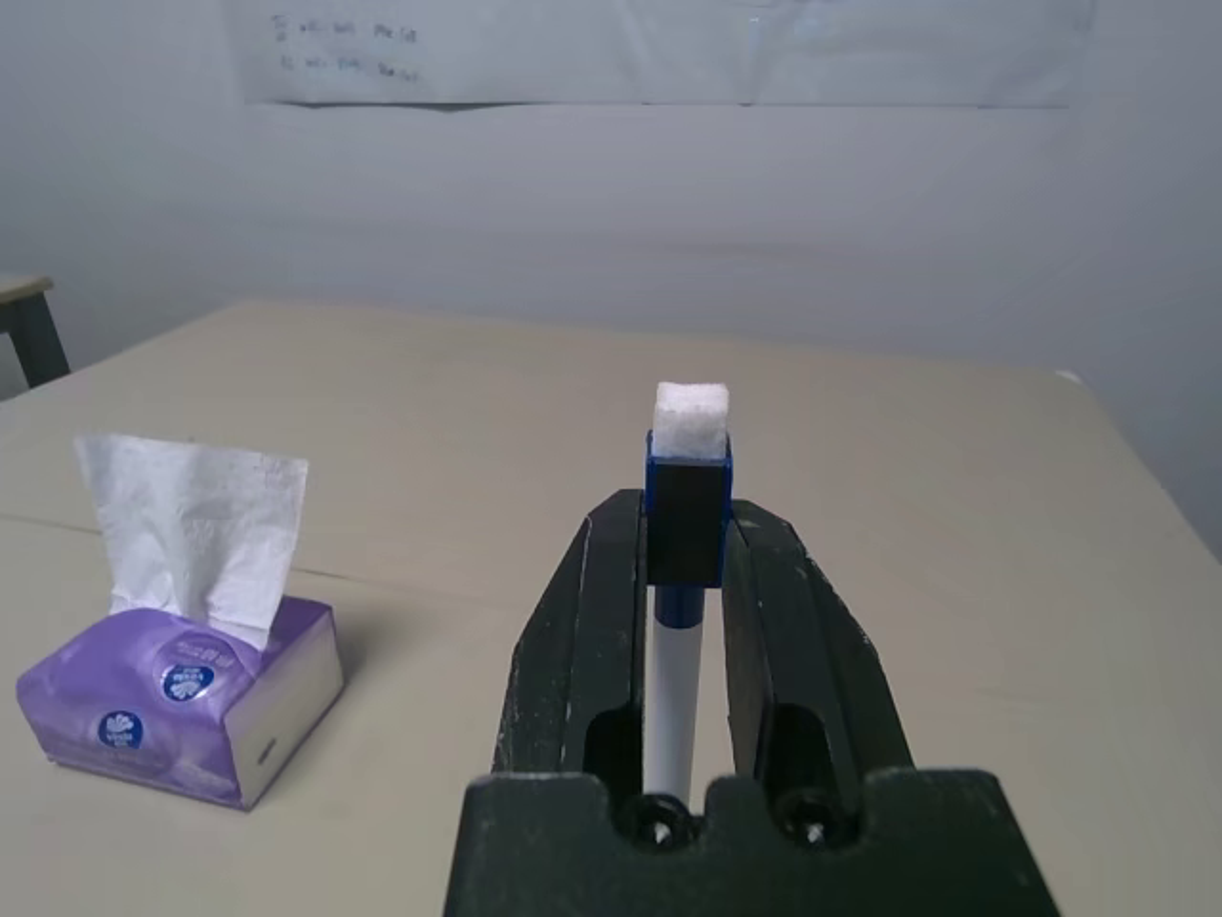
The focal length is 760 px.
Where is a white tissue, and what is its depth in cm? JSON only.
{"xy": [201, 520], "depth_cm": 38.6}
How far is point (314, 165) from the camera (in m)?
1.470
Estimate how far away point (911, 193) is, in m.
1.228
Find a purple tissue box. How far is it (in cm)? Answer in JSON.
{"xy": [159, 702], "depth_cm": 36.3}
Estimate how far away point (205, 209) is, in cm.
157.8
